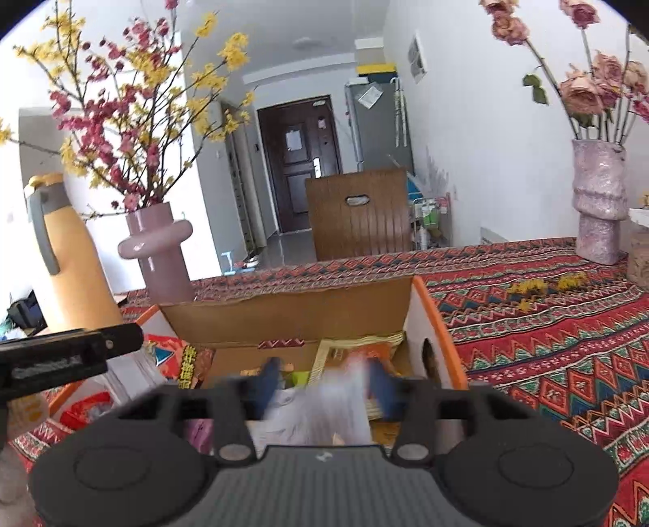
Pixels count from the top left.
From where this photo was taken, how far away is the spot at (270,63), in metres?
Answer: 3.329 metres.
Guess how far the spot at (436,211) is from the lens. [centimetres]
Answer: 177.4 centimetres.
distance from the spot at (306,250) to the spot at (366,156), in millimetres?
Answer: 1436 millimetres.
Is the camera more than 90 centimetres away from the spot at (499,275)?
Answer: Nope.
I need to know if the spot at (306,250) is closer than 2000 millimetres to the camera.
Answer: Nope.
